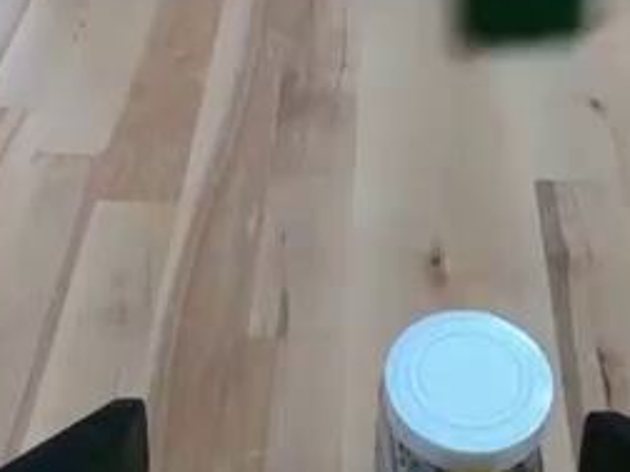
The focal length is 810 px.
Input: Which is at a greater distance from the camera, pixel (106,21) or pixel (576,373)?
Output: pixel (106,21)
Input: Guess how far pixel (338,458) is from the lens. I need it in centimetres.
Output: approx. 31.6 cm
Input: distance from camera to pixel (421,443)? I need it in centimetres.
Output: approx. 20.6 cm
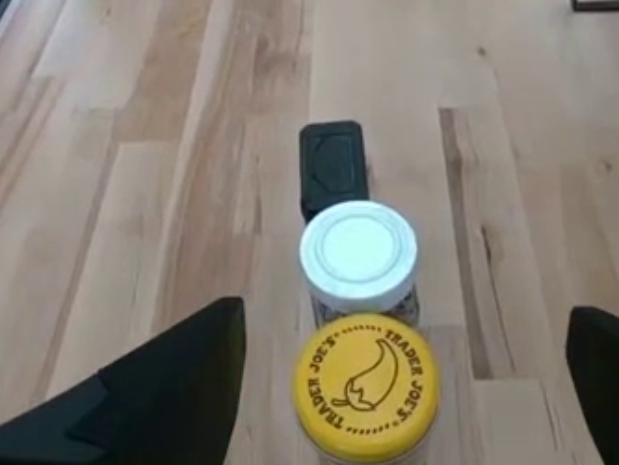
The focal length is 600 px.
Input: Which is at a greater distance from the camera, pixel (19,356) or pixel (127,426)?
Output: pixel (19,356)
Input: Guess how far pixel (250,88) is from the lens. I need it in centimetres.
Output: approx. 44.7 cm
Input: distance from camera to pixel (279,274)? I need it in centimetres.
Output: approx. 35.1 cm
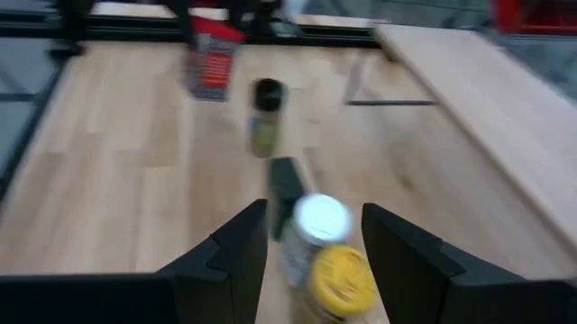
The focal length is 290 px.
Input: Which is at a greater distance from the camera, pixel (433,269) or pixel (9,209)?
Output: pixel (9,209)
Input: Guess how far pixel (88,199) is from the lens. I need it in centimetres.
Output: approx. 34.0 cm
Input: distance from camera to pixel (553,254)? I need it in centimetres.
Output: approx. 38.8 cm
